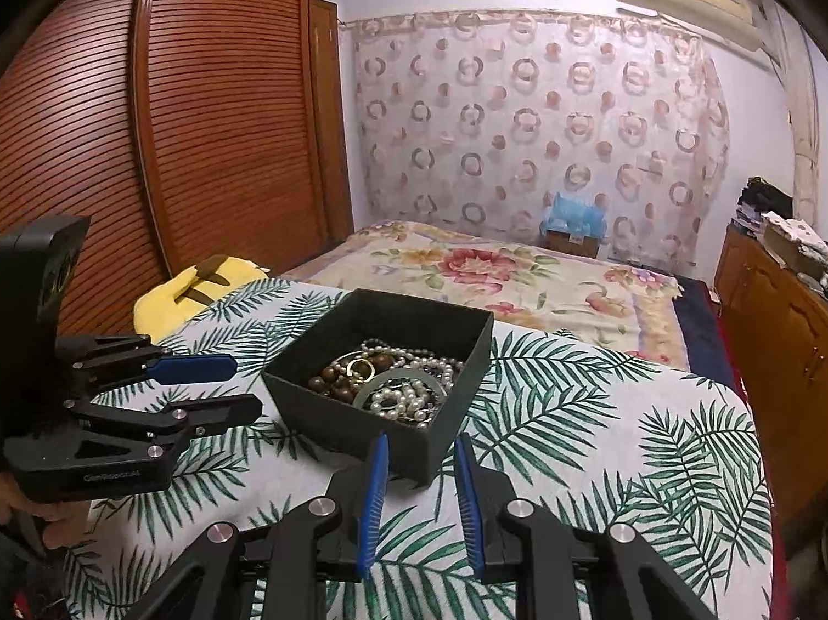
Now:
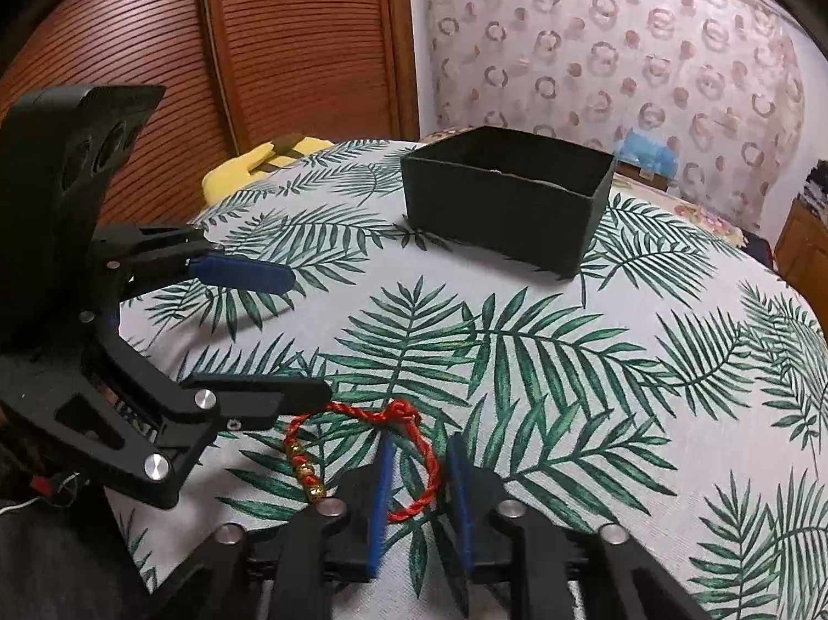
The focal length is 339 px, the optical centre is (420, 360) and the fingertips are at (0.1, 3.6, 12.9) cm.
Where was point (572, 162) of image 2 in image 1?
[448, 324]
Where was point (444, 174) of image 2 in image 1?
[295, 395]
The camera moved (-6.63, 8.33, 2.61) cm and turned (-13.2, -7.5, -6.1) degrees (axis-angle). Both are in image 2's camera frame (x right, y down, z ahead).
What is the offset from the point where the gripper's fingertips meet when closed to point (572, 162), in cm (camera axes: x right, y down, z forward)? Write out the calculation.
Same point in image 1: (448, 324)
Lens distortion: too large to triangulate
Depth by eye ≈ 23.3 cm
Right of the camera ≈ 13.0 cm
Down from the camera ≈ -17.1 cm
Offset = (right, down, depth) − fingertips = (13.0, -17.1, 23.3) − (0.1, 3.6, 12.9) = (12.9, -20.7, 10.4) cm
Between the fingers? no
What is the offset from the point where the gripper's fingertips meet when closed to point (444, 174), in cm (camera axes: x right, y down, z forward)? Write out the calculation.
Same point in image 1: (295, 395)
Lens distortion: too large to triangulate
Depth by eye ≈ 18.9 cm
Right of the camera ≈ 1.5 cm
Down from the camera ≈ -11.7 cm
Offset = (right, down, depth) − fingertips = (1.5, -11.7, 18.9) − (0.1, 3.6, 12.9) = (1.4, -15.3, 6.0) cm
Between the fingers? no
